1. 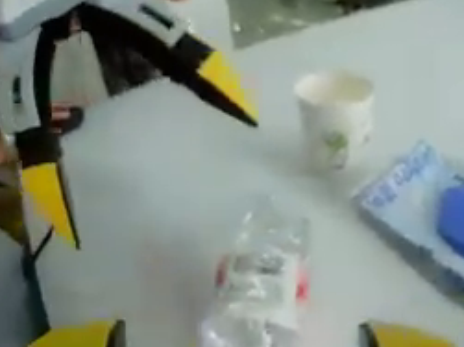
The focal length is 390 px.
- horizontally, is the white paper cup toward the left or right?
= right
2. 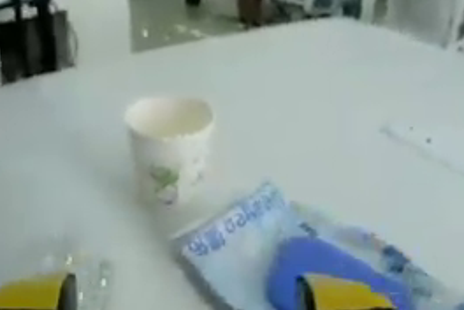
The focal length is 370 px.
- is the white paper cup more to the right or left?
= left
